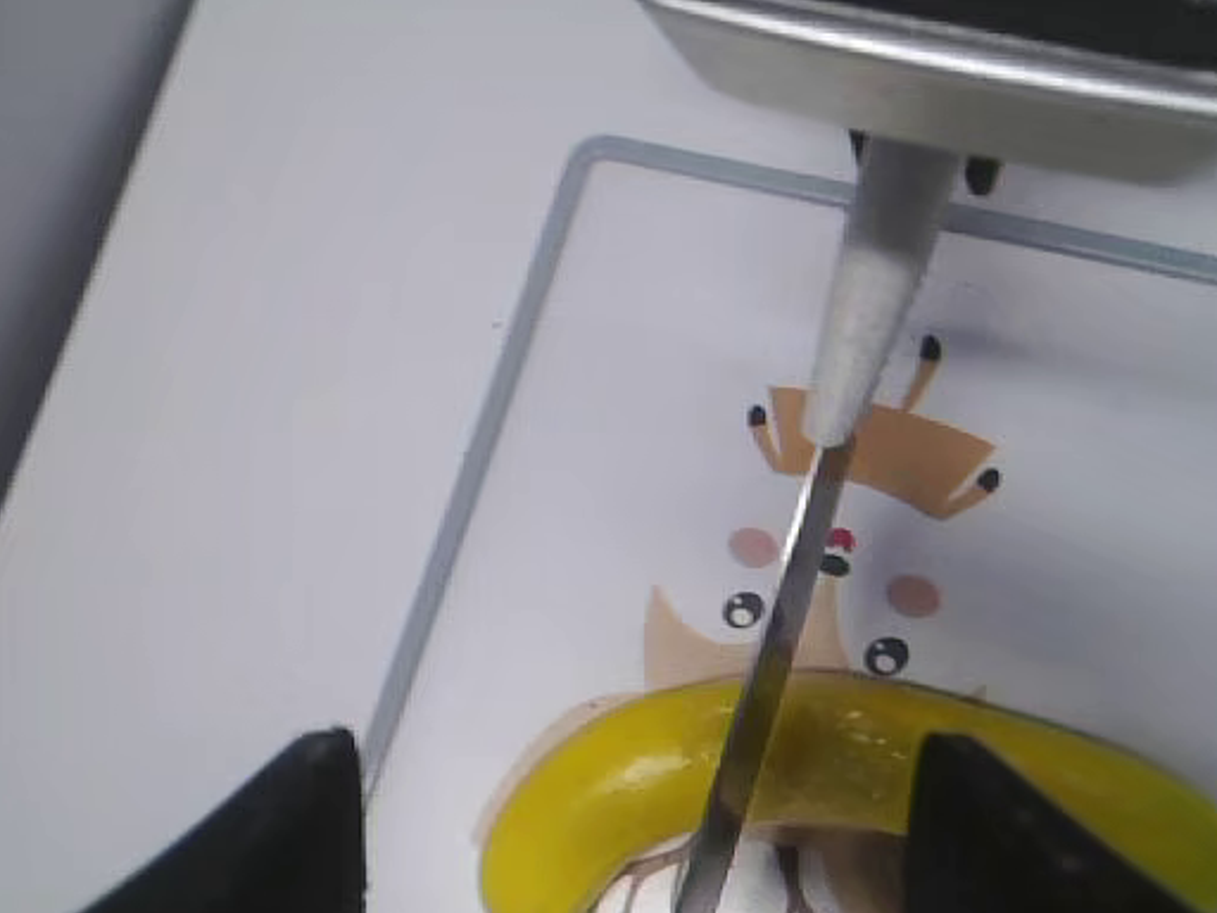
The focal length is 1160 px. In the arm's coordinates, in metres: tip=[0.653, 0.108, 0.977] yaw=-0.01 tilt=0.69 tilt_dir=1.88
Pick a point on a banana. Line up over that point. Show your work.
Banana: at (623, 785)
Going straight down, the gripper lands at: (806, 847)
Offset right in the image ≈ -0.039 m
Offset up in the image ≈ 0.013 m
Image right, in the arm's axes = (cos(yaw), sin(yaw)) = (cos(-0.01), sin(-0.01)) = (1.000, -0.010)
Image up, in the arm's axes = (-sin(yaw), cos(yaw)) = (0.010, 1.000)
Move = offset right × image right + offset up × image up = -0.039 × (1.000, -0.010) + 0.013 × (0.010, 1.000) = (-0.039, 0.013) m
Target = tip + move = (0.653, 0.108) + (-0.039, 0.013) = (0.614, 0.121) m
Distance to move = √((-0.039)² + 0.013²) = 0.041 m
Lined up to begin with (within 0.02 m)? 0.041 ≥ 0.02, so no
